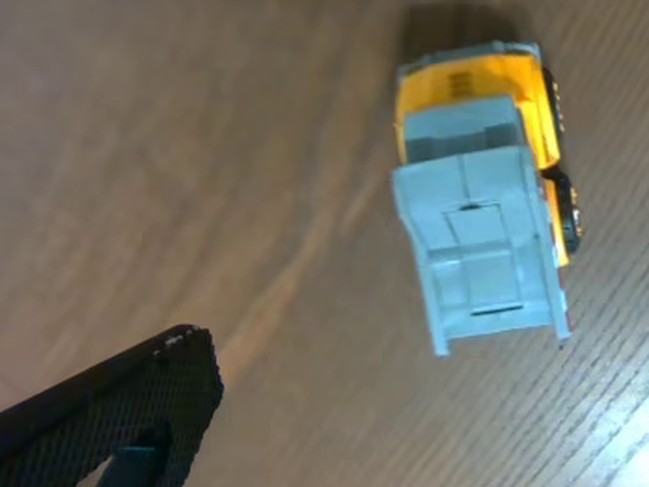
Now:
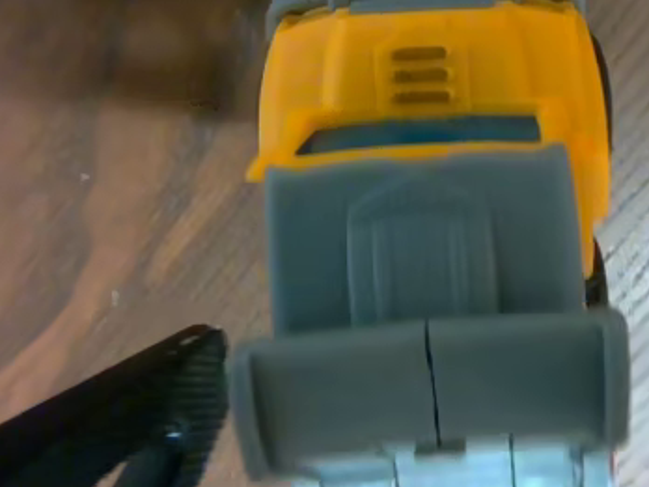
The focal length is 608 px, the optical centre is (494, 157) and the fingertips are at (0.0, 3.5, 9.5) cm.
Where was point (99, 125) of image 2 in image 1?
[320, 142]
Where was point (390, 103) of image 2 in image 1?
[449, 96]
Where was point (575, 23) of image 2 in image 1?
[530, 60]
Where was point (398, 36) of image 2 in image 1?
[451, 70]
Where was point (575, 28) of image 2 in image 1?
[529, 62]
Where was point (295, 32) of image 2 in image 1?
[411, 77]
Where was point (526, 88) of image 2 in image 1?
[504, 84]
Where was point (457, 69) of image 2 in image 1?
[475, 79]
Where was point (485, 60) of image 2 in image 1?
[486, 75]
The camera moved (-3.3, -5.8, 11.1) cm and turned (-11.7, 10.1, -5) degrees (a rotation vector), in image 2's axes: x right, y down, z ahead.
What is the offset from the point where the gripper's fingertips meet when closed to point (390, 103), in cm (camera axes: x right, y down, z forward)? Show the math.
Match in image 1: (449, 96)
Lens distortion: small
Corrected for the turn = (449, 96) rotated by (11.7, -10.1, 5) degrees = (346, -47)
Parallax in y = -47 - 103 = -150 px
Pixels from centre = -47 - 157 = -204 px
Depth = (focal length * move down - pixels from centre * move ahead) / parallax = (608 * (-5.8) - (-204) * 11.1) / (-150) = (-3526.4 - (-2264.4)) / (-150) = -1262 / (-150) = 8.4 cm
Right of the camera = (x - centre x) * depth / focal length = (390 - 494) * 8.4 / 608 = -1.4 cm
Down from the camera = (y - centre y) * depth / focal length = (103 - 157) * 8.4 / 608 = -0.7 cm
From the fingertips = (right, down, depth) - fingertips = (-1.4, -0.7, 8.4) - (0.0, 3.5, 9.5) = (-1.4, -4.2, -1.1) cm
Would the fingertips close on that exact spot? no
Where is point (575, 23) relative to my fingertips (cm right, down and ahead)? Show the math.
Match in image 1: (530, 60)
Lens distortion: small
Corrected for the turn = (530, 60) rotated by (11.7, -10.1, 5) degrees = (436, -75)
Parallax in x = 436 - 575 = -139 px
Pixels from centre = 436 - 494 = -58 px
Depth = (focal length * move right - pixels from centre * move ahead) / parallax = (608 * (-3.3) - (-58) * 11.1) / (-139) = (-2006.4 - (-643.8)) / (-139) = -1362.6 / (-139) = 9.8 cm
Right of the camera = (x - centre x) * depth / focal length = (575 - 494) * 9.8 / 608 = 1.3 cm
Down from the camera = (y - centre y) * depth / focal length = (23 - 157) * 9.8 / 608 = -2.2 cm
From the fingertips = (right, down, depth) - fingertips = (1.3, -2.2, 9.8) - (0.0, 3.5, 9.5) = (1.3, -5.7, 0.3) cm
Would the fingertips close on that exact spot? no
